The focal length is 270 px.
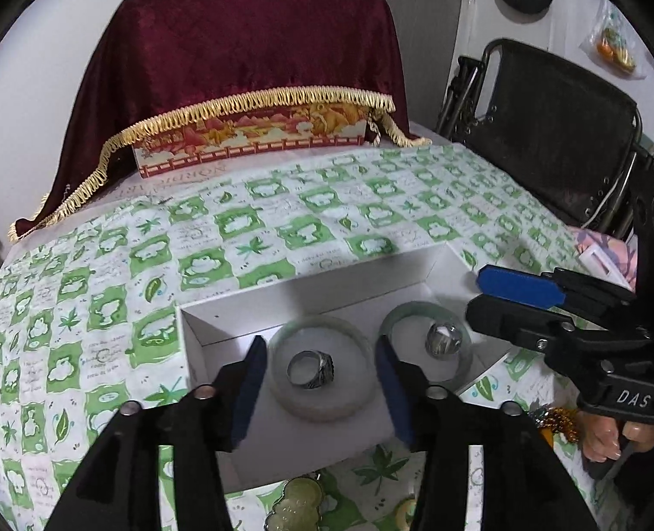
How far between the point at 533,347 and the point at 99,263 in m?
0.33

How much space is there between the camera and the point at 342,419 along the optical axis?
0.13 m

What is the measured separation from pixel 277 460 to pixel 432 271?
0.17m

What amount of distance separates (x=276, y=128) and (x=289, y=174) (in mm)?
122

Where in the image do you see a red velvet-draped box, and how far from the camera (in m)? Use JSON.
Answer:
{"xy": [252, 68], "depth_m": 0.287}

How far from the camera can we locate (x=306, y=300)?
0.525ft

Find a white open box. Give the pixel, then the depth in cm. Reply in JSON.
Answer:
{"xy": [218, 322], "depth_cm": 14.1}

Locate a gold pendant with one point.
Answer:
[295,510]

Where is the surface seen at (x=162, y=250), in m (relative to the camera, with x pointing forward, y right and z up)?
(0.209, -0.150, 0.015)

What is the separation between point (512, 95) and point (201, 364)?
2.880 feet

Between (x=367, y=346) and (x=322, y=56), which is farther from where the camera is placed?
(x=322, y=56)

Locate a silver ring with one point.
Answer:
(310,370)

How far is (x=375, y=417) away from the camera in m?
0.13

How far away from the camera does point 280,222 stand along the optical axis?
0.25 metres

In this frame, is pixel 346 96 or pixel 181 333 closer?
pixel 181 333

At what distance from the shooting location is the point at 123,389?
0.384 ft

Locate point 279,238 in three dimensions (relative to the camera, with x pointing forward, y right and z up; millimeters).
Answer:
(230, -42, 24)

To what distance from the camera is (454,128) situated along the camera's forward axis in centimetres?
63.3

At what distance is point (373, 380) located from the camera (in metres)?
0.15

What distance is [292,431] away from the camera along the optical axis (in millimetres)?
124

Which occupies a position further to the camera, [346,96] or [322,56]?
[346,96]

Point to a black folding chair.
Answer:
(550, 124)
